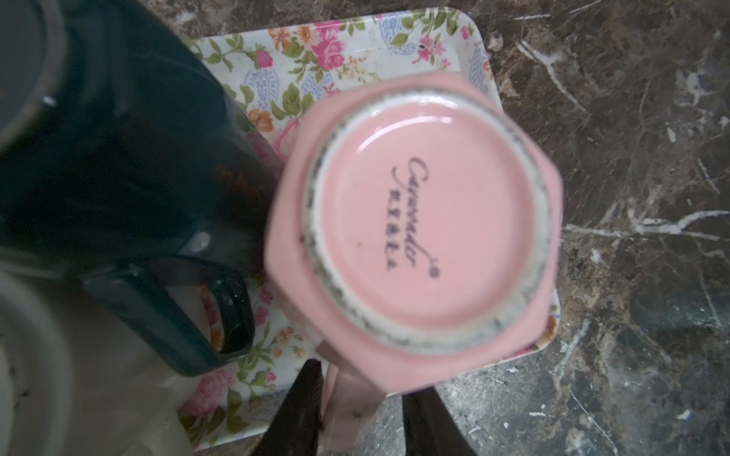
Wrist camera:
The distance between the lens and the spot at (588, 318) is 0.17 metres.
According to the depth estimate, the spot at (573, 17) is 0.20 metres from the camera.
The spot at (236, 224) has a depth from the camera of 0.09 metres.
